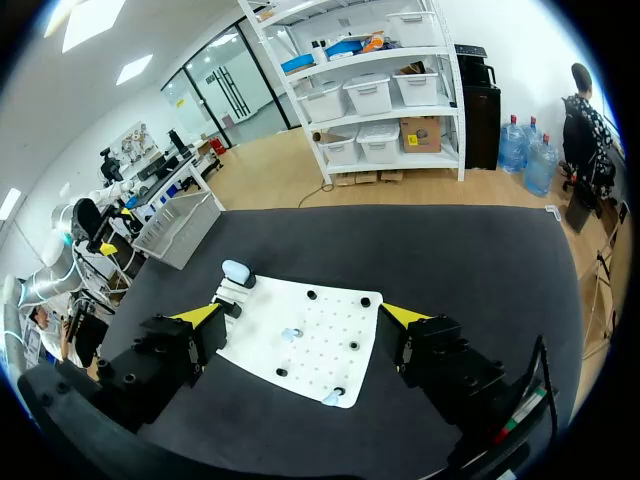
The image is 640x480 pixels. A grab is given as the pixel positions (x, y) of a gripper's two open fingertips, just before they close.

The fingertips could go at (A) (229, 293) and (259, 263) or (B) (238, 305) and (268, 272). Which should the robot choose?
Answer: A

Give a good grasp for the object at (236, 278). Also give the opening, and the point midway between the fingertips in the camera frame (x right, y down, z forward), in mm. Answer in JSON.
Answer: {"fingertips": [[234, 289], [248, 266]], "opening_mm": 50, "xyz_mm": [-114, 76, 348]}

